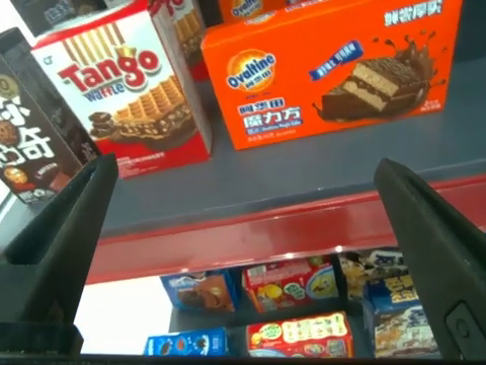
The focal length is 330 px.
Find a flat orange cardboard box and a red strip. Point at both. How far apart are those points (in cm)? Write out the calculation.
Flat orange cardboard box: pixel (331, 76), depth ≈ 24.6 cm
Red strip: pixel (231, 238), depth ≈ 25.2 cm
Gap in the image plane ≈ 14.3 cm
Depth gap = 25.2 - 24.6 = 0.6 cm
Distance = √(gap in the image plane² + depth gap²) = √(14.3² + 0.6²) = 14.3 cm
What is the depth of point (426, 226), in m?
0.094
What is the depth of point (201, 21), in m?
0.391
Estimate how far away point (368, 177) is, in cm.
23.5
